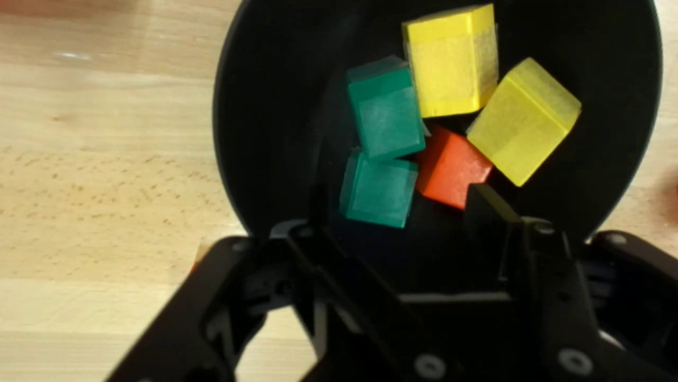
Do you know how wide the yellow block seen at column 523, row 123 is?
4.4 cm.

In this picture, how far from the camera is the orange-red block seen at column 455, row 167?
19.1 cm.

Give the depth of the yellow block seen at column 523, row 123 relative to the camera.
17.1 cm.

